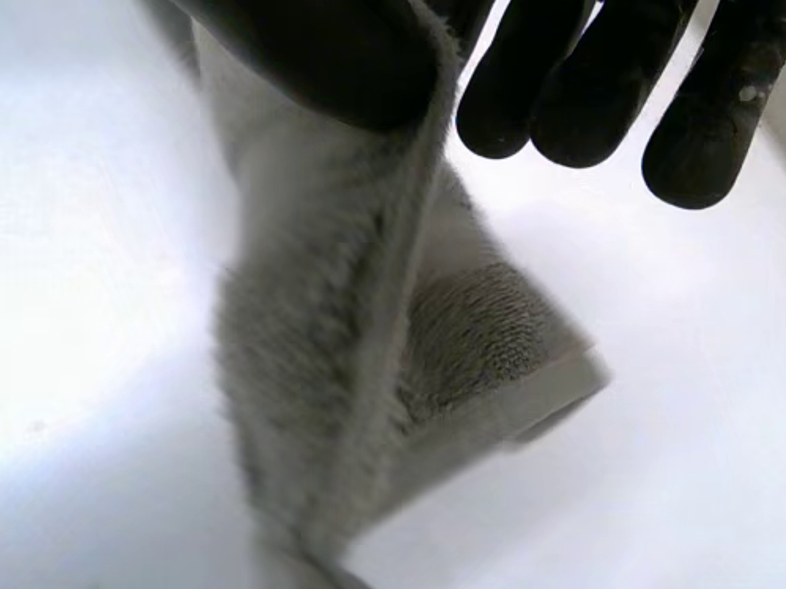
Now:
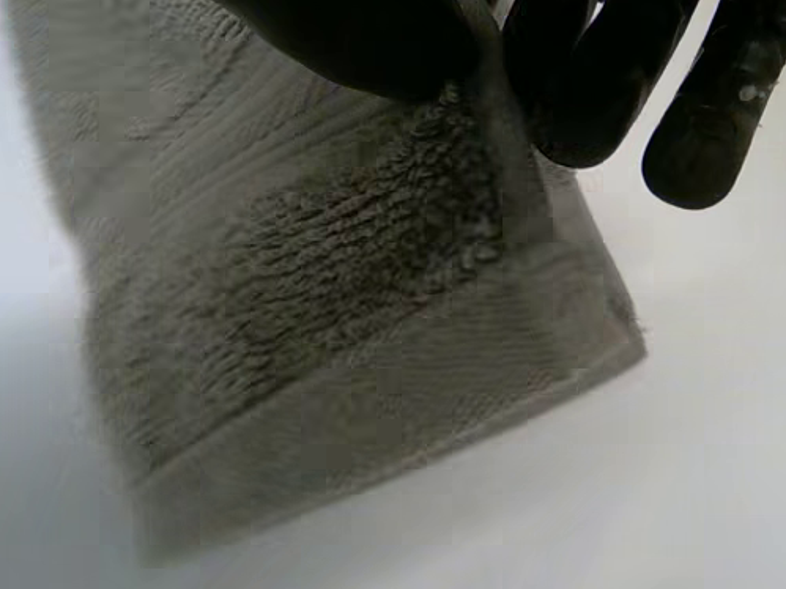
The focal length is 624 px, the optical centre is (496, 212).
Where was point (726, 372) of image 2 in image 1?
[668, 409]
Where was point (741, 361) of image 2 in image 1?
[680, 396]
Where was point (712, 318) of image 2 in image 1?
[648, 362]
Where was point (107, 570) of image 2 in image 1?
out of view
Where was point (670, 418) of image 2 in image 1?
[619, 462]
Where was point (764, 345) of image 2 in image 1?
[700, 377]
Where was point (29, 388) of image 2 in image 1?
[27, 552]
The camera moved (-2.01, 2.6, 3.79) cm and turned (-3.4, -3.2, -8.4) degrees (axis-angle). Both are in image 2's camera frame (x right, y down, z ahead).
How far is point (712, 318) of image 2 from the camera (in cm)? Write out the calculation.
Match in image 1: (648, 362)
Lens distortion: small
With the camera's turn undone = (648, 362) rotated by (3.4, 3.2, 8.4) degrees = (662, 348)
Parallax in x = 662 - 712 = -50 px
Pixels from centre = 662 - 496 = 166 px
Depth = (focal length · move right - pixels from centre · move ahead) / parallax = (624 · (-2.01) - 166 · 3.79) / (-50) = (-1254.24 - 629.14) / (-50) = -1883.38 / (-50) = 37.7 cm
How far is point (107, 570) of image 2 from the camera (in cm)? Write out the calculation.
Match in image 1: out of view, so can't triangulate
Depth ≈ 18.2 cm
